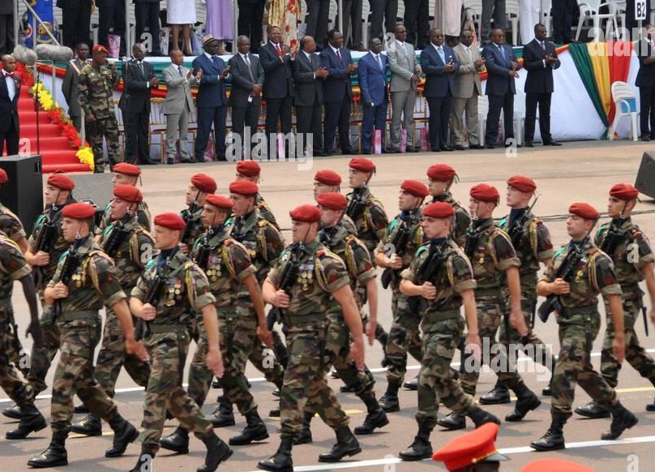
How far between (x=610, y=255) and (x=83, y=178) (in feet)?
21.8

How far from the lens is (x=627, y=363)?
15225mm

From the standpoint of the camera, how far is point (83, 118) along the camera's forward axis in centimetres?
2465

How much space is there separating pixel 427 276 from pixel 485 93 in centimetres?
1604

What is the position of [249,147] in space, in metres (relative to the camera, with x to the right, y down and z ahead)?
(-1.28, -1.45, 26.36)

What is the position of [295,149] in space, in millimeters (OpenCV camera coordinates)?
(-530, -1430, 26717)

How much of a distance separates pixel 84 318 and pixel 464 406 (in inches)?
116

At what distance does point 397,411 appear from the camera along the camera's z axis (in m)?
13.8

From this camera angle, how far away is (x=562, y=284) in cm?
1262

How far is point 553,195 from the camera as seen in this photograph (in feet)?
80.0

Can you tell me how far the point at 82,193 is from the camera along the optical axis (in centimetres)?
1758

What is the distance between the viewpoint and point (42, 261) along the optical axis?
1324cm

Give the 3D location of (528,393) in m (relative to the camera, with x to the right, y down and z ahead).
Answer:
(1.66, 1.30, 13.46)

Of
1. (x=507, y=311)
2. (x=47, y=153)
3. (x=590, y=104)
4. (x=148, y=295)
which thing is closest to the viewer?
(x=148, y=295)

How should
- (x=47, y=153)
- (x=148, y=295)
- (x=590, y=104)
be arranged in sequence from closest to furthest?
(x=148, y=295) < (x=47, y=153) < (x=590, y=104)

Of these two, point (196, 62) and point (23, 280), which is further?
point (196, 62)

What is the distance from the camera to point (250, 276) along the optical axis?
1234 cm

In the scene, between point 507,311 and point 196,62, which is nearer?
point 507,311

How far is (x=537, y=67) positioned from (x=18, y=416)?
1653 centimetres

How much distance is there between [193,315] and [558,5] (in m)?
18.7

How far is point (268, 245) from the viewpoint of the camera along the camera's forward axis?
13406 millimetres

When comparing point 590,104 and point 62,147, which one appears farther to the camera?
point 590,104

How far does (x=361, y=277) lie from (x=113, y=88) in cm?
1280
